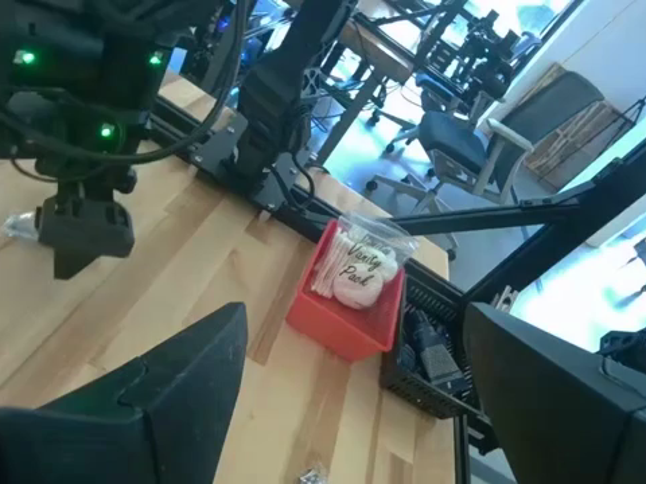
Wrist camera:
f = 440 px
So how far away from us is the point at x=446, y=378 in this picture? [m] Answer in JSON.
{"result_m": 0.484}

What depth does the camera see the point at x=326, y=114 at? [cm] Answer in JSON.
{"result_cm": 265.0}

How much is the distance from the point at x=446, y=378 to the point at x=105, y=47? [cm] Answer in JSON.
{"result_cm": 44.2}

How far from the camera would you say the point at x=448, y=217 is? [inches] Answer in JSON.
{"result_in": 21.1}

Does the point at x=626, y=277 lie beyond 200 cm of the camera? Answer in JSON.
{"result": true}

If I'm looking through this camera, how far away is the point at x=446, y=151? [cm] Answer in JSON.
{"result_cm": 235.5}

